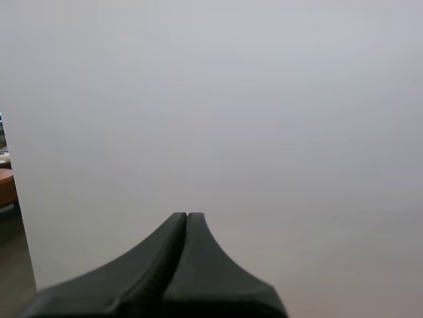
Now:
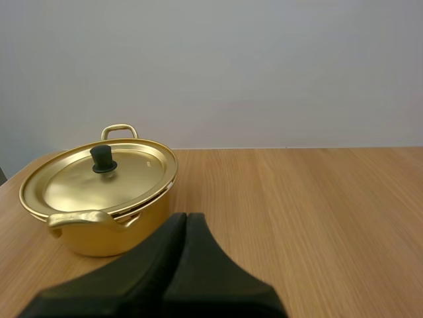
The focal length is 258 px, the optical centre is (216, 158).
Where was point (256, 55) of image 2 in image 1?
[283, 257]
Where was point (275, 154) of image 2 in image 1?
out of view
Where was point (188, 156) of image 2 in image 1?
out of view
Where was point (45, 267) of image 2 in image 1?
out of view
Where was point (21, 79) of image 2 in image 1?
[89, 253]
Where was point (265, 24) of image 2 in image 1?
[291, 237]
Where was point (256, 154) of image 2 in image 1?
out of view
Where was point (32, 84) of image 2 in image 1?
[96, 257]
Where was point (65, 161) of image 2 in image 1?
out of view
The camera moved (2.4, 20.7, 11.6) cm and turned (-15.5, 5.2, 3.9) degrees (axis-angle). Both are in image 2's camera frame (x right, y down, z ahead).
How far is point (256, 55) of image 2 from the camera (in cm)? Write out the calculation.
Same point in image 1: (283, 257)
Lens distortion: small
With the camera's turn undone = (283, 257) rotated by (15.5, -5.2, -3.9) degrees = (259, 178)
Parallax in y = 178 - 55 = 123 px
Pixels from centre = 178 - 158 = 20 px
Depth = (focal length * move down - pixels from centre * move ahead) / parallax = (258 * 20.7 - 20 * 11.6) / 123 = (5340.6 - 232) / 123 = 5108.6 / 123 = 41.5 cm
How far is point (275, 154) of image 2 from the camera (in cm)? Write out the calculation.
Same point in image 1: out of view, so can't triangulate
Depth ~ 47.1 cm
